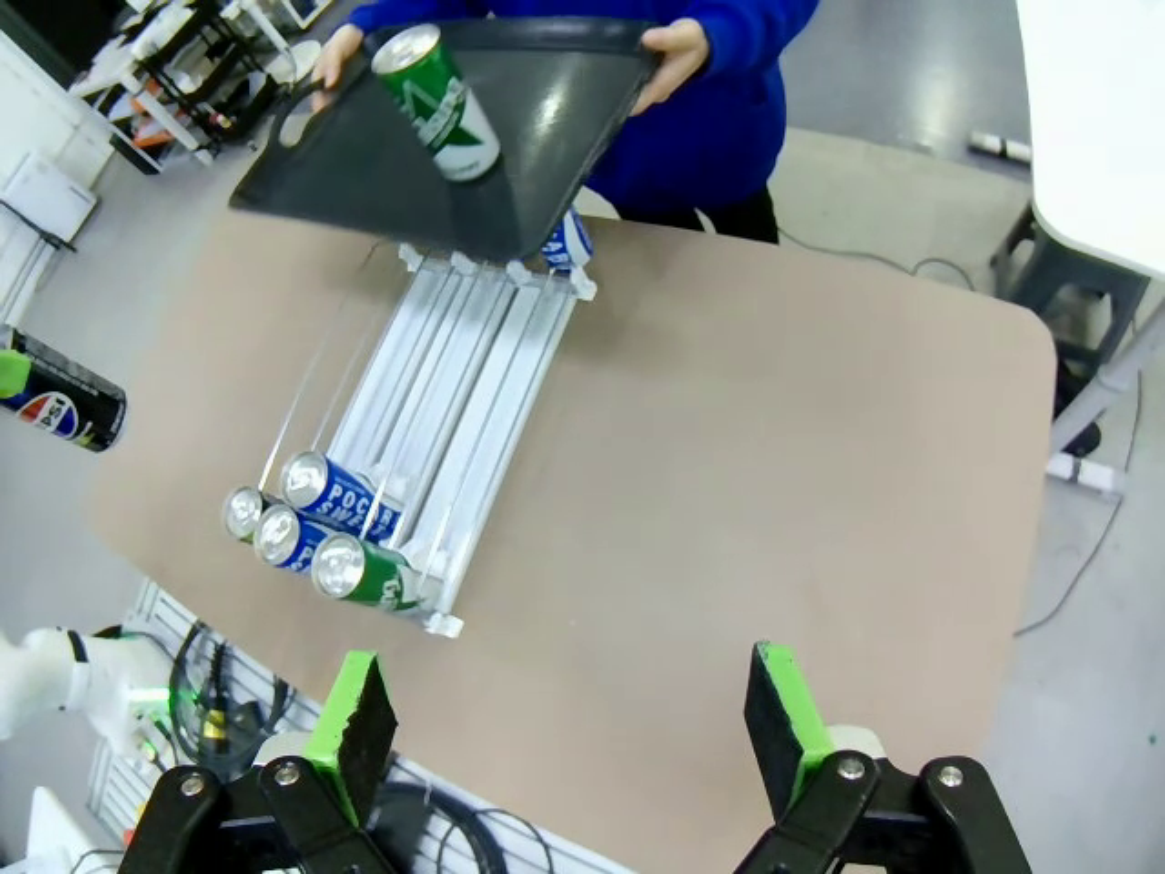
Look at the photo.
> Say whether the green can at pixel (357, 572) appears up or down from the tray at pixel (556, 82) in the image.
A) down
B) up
A
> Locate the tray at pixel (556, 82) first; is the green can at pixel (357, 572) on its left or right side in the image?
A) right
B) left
B
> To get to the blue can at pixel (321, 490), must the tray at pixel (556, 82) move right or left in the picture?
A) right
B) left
B
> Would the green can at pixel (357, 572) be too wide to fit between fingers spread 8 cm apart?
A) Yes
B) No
B
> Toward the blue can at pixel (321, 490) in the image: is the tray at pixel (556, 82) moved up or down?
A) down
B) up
A
